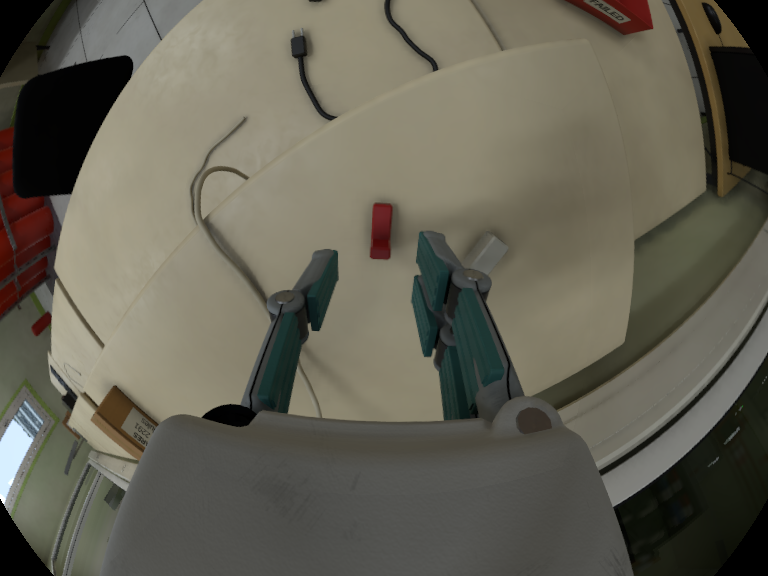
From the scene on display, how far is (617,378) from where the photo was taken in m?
0.251

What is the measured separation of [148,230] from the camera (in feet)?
1.225

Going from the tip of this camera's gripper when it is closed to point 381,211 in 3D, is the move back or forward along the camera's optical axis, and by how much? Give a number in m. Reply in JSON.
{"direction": "forward", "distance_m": 0.049}

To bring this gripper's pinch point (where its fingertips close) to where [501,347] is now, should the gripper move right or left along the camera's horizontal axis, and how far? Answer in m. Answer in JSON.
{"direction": "right", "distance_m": 0.033}

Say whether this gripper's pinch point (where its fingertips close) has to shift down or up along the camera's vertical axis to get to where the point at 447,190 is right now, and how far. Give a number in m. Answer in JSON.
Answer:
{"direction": "up", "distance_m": 0.068}

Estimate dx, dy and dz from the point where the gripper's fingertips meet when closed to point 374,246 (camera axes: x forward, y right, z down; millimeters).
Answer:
(44, -2, -25)

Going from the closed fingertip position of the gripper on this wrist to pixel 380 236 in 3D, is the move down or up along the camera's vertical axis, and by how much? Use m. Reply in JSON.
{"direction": "up", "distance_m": 0.034}

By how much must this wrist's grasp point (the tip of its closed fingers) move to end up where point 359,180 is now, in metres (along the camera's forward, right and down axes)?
(0.046, -0.013, -0.073)

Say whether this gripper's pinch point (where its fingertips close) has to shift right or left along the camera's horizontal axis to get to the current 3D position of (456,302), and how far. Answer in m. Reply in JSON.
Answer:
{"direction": "right", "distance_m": 0.030}

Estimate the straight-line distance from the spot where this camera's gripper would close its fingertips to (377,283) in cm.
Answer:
8.8

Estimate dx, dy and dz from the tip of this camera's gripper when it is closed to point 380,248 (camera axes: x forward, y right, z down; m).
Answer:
(0.044, 0.002, -0.023)

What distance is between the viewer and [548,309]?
9.27 inches

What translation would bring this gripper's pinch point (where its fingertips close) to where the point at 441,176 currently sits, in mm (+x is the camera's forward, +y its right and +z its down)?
(45, 45, -77)

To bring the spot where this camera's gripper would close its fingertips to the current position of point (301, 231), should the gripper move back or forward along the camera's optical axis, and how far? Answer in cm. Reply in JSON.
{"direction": "forward", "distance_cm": 6.4}

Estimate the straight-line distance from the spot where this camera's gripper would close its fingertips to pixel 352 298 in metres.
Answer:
0.098

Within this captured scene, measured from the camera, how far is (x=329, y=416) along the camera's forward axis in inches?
12.49

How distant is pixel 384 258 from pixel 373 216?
1.26 inches

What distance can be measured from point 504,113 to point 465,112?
3.1cm

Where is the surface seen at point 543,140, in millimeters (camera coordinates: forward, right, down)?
(156, 124, -115)
